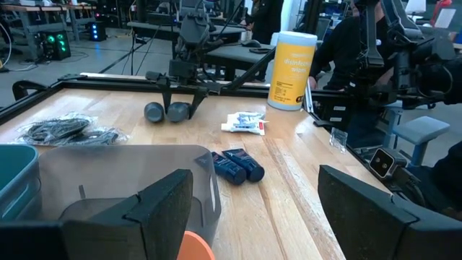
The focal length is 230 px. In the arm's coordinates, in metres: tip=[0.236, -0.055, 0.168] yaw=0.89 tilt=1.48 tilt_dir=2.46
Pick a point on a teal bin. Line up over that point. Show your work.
Teal bin: at (23, 203)
Spot straight below the gripper: below the picture
Gap right in the picture ~ -0.214 m
Gap up in the picture ~ 0.091 m
Picture right, in the arm's axes = (cos(yaw), sin(yaw)) = (cos(0.89), sin(0.89)) = (0.629, 0.777)
Picture up, in the arm's axes = (-sin(yaw), cos(yaw)) = (-0.777, 0.629)
Move = gap right * picture right + gap up * picture up = -0.214 * (0.629, 0.777) + 0.091 * (-0.777, 0.629) = (-0.205, -0.109) m
New position = tip + move = (0.236, -0.055) + (-0.205, -0.109) = (0.031, -0.164) m
Distance to move = sqrt((-0.205)**2 + (-0.109)**2) = 0.232 m
Lined up before the move (within 0.02 m)? 0.232 >= 0.02, so no
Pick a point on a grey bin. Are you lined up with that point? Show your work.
Grey bin: at (94, 175)
Spot straight below the gripper: below the picture
Gap right in the picture ~ -0.181 m
Gap up in the picture ~ 0.160 m
Picture right, in the arm's axes = (cos(yaw), sin(yaw)) = (cos(0.89), sin(0.89)) = (0.629, 0.777)
Picture up, in the arm's axes = (-sin(yaw), cos(yaw)) = (-0.777, 0.629)
Move = gap right * picture right + gap up * picture up = -0.181 * (0.629, 0.777) + 0.160 * (-0.777, 0.629) = (-0.238, -0.040) m
New position = tip + move = (0.236, -0.055) + (-0.238, -0.040) = (-0.002, -0.095) m
Distance to move = sqrt((-0.238)**2 + (-0.040)**2) = 0.241 m
Lined up (within 0.02 m)? 0.241 >= 0.02, so no
